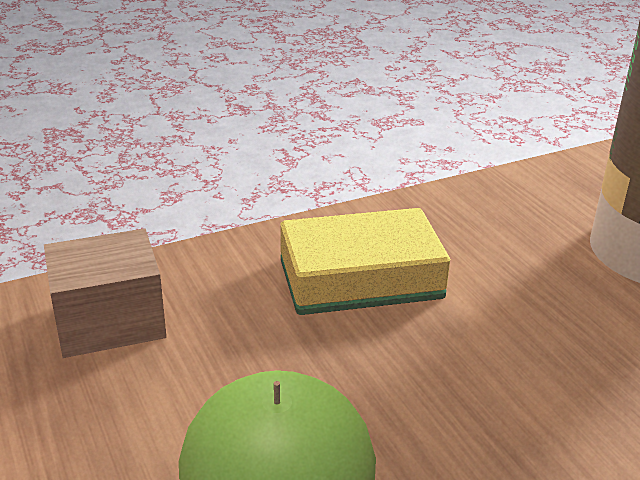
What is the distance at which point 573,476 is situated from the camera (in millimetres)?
413

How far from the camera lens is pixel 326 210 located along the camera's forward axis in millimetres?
609

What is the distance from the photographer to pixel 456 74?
2.779 m

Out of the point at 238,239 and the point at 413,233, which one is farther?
the point at 238,239

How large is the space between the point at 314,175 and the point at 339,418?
1.884 m

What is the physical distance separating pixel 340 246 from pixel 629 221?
178 millimetres

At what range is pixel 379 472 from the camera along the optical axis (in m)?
0.413

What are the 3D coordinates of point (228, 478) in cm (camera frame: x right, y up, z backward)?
(-3.5, -9.0, -32.8)

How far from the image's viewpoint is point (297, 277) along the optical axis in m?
0.496

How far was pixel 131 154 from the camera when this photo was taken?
229.0cm

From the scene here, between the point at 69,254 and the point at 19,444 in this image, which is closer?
the point at 19,444

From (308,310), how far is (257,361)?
0.162 ft

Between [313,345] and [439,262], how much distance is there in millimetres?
89

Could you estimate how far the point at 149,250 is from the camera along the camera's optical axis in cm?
48.6

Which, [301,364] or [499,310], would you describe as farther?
[499,310]

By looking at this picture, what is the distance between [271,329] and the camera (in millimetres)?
500

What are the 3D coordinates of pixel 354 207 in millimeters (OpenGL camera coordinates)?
(24, 23, -613)
